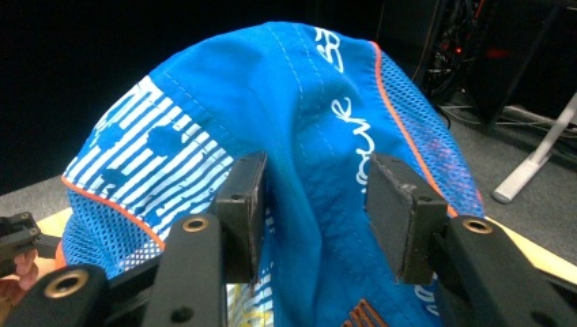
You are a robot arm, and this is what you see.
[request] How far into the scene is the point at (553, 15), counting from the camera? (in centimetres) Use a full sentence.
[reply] The range from the camera to the point at (553, 15) is 109.2cm.
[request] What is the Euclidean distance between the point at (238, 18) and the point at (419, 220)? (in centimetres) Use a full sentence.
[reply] A straight line from the point at (238, 18) to the point at (419, 220) would be 132.7cm long.
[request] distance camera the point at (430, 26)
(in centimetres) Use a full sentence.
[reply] The z-distance from the camera to the point at (430, 26) is 117.5cm.
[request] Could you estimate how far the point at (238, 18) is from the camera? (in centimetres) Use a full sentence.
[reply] Measured from the camera, the point at (238, 18) is 122.2cm away.
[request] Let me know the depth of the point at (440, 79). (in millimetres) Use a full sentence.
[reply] Measured from the camera, the point at (440, 79) is 1675mm away.
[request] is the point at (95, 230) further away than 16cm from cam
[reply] no
